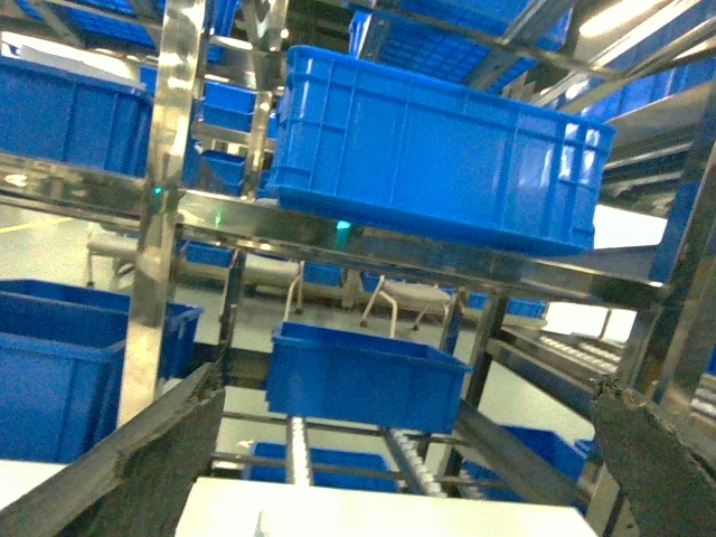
Question: Order the surface at x=298, y=105 and the surface at x=122, y=515 by distance to the camera: which is closest? Answer in JSON.
Answer: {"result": "surface at x=122, y=515"}

Question: Order the conveyor rollers at x=300, y=448 and the surface at x=431, y=106 by distance to the camera: which is closest? Answer in JSON.
Answer: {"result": "surface at x=431, y=106"}

Question: Order the surface at x=368, y=104 and the surface at x=637, y=437 by distance to the camera: which is closest? Answer in JSON.
Answer: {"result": "surface at x=637, y=437"}

Question: Order the surface at x=669, y=55 and the surface at x=39, y=405 by distance to the camera: which is closest? Answer in JSON.
Answer: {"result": "surface at x=39, y=405"}

Question: I want to know how far the conveyor rollers at x=300, y=448 is from the surface at x=122, y=515. Give it in inches. No need to be exact. Answer in JSON.
Answer: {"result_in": 33}

